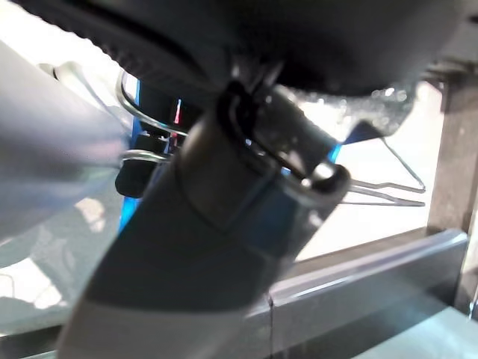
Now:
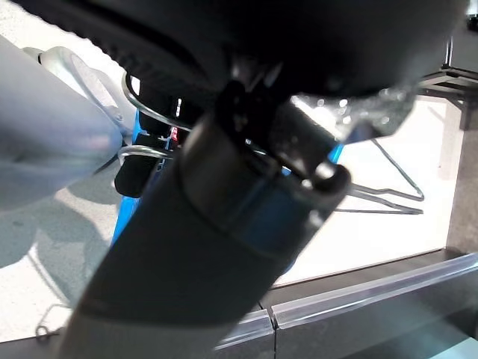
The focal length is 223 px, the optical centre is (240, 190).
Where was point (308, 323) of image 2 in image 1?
[301, 300]
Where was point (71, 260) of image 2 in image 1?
[74, 254]
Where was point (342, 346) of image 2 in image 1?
[332, 319]
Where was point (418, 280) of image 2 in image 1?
[401, 257]
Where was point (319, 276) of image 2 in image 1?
[310, 257]
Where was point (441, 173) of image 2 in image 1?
[422, 156]
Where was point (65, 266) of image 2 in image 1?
[68, 260]
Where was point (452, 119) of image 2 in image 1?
[433, 102]
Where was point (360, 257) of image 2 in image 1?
[348, 238]
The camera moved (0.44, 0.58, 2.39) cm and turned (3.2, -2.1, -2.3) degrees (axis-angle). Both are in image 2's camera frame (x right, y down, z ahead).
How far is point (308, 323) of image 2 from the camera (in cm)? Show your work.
In image 1: (301, 300)
Lens distortion: small
With the camera's turn undone = (301, 300) rotated by (-3.2, 2.1, 2.3) degrees = (307, 320)
Shift in y = 320 - 323 = -3 px, too small to triangulate
Depth ≈ 50.9 cm
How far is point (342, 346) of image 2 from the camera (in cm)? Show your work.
In image 1: (332, 319)
Lens distortion: small
With the camera's turn undone = (332, 319) rotated by (-3.2, 2.1, 2.3) degrees = (339, 342)
Shift in y = 342 - 346 = -4 px, too small to triangulate
Depth ≈ 55.2 cm
